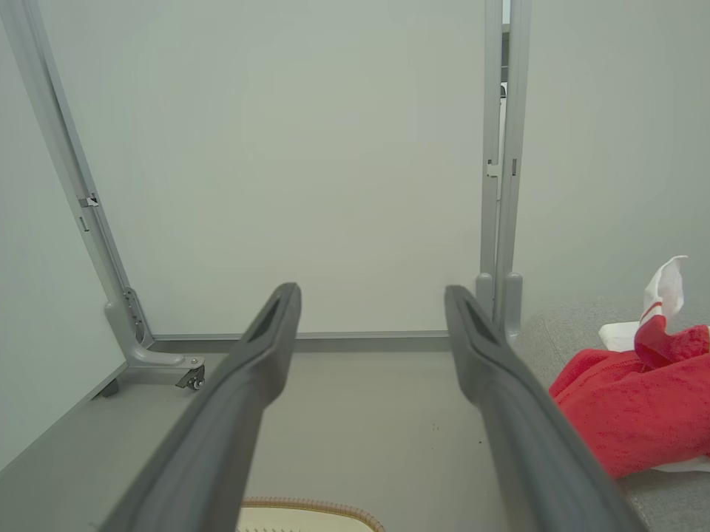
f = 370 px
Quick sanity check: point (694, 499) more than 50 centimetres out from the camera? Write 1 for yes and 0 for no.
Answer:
0
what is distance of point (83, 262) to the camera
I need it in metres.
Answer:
Depth: 0.827 metres.
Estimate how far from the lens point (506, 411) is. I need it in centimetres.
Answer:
Looks like 7.0 centimetres.
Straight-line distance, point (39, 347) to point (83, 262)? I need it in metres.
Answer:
Just about 0.205 metres.
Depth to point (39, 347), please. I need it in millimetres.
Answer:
That's 722 millimetres.
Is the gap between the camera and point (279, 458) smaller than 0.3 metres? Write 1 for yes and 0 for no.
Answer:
0
